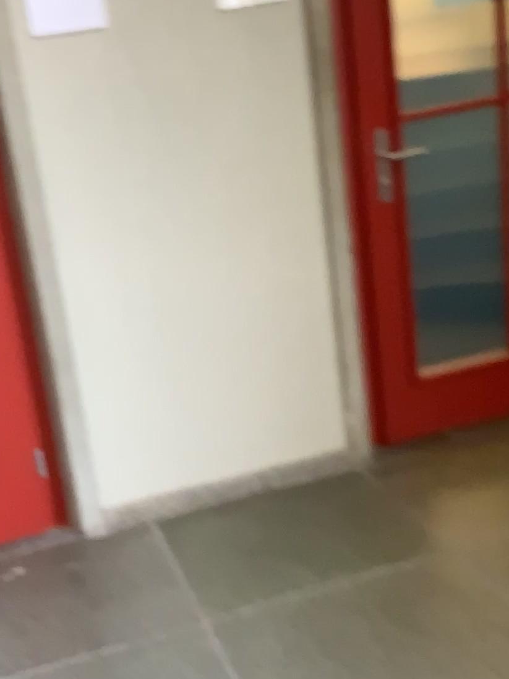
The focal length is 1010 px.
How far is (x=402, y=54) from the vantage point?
125 inches

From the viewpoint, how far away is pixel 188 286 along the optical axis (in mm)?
3050

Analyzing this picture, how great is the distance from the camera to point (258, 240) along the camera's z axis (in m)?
3.09

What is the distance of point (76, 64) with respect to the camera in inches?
109

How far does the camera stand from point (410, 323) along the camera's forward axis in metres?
3.40

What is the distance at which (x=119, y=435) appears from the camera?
310 cm

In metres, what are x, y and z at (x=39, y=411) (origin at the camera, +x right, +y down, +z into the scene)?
(-0.66, 0.22, 3.07)

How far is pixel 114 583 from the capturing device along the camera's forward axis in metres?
2.86

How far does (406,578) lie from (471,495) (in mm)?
512

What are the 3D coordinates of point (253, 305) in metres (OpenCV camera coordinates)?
(0.00, -0.11, 3.14)

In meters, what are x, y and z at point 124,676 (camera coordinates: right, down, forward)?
(-0.32, 0.82, 2.44)

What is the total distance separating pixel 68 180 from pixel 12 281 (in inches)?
14.1

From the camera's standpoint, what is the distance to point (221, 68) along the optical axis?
2923 millimetres

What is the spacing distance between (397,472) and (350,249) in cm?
75

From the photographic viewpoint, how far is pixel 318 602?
104 inches
